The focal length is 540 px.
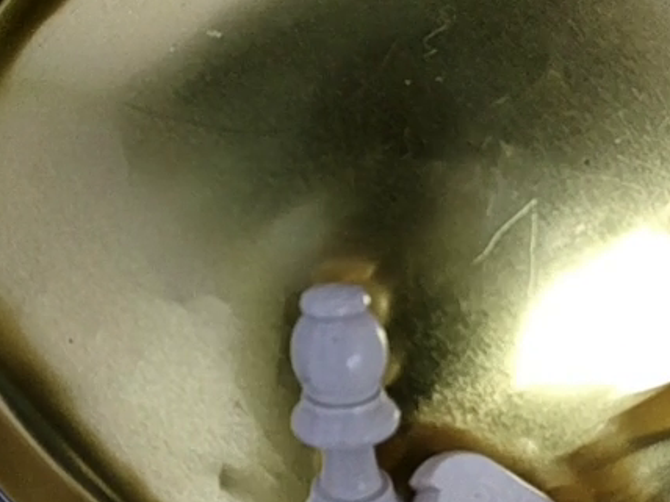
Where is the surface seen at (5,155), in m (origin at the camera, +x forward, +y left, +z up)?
(0.077, 0.055, 0.017)

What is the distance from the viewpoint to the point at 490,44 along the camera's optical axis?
0.068 meters

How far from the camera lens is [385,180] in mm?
73

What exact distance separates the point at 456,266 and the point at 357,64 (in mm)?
31

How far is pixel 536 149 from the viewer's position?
0.070 meters

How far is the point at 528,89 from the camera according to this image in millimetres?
69

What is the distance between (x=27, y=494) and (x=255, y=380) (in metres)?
0.048

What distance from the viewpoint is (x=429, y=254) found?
0.074 m

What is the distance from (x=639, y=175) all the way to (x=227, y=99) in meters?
0.060

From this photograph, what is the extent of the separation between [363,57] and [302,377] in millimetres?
44

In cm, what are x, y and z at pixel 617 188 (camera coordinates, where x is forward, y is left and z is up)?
(7.0, -4.0, 1.0)

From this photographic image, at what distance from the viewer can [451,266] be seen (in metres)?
0.074

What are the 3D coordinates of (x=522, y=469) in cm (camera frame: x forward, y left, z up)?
(7.9, -3.1, -3.6)

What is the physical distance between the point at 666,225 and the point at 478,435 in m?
0.044

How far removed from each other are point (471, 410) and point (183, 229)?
5.1cm

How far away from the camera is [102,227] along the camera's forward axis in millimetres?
78

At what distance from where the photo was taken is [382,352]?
69mm

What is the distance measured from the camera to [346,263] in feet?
0.248
